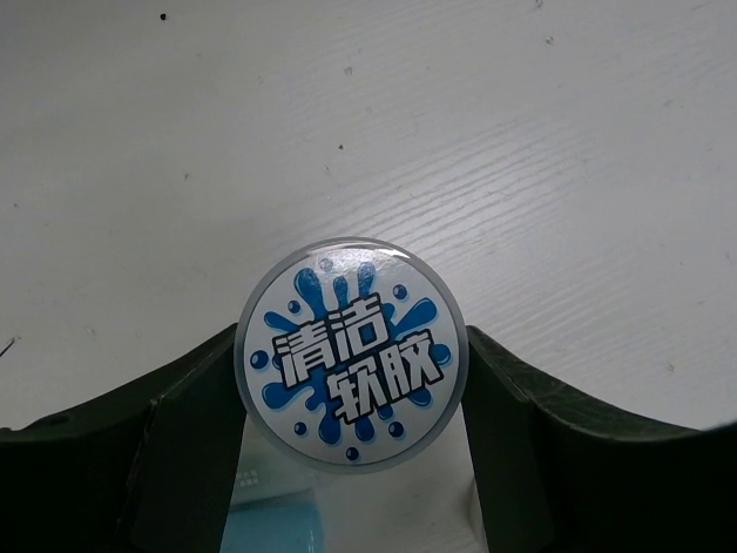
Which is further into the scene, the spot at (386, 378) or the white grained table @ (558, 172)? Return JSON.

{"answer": "white grained table @ (558, 172)"}

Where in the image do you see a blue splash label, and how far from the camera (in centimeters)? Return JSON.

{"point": [351, 353], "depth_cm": 12.2}

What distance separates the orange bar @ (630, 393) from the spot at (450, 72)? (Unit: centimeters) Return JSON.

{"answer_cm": null}

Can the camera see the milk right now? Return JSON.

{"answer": false}

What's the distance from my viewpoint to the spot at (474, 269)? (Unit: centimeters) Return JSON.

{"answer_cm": 19.6}

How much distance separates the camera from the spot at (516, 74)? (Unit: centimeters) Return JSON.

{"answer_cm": 20.7}

